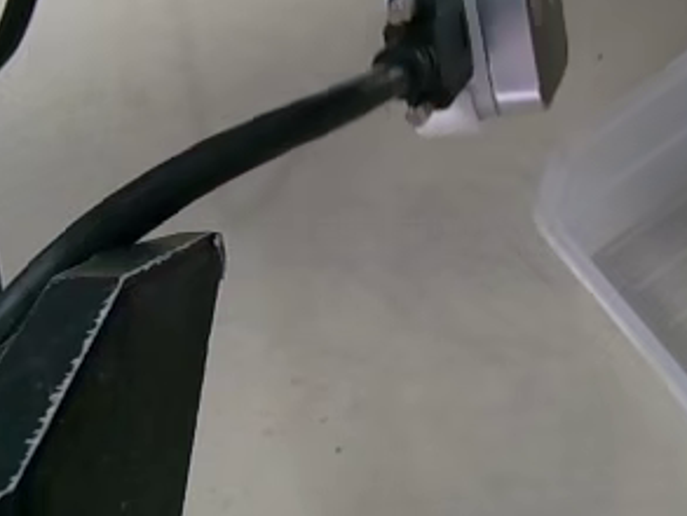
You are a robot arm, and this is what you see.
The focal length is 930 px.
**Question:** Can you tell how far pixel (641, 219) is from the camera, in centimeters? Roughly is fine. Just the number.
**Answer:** 24

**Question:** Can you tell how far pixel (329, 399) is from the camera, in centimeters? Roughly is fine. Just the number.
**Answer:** 24

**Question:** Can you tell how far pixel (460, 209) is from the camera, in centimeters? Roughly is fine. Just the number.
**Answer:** 25

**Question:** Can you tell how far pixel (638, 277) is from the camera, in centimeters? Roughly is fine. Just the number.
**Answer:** 23

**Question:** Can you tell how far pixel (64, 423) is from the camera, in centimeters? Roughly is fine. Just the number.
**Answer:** 7

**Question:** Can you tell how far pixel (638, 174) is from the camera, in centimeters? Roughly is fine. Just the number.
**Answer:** 24

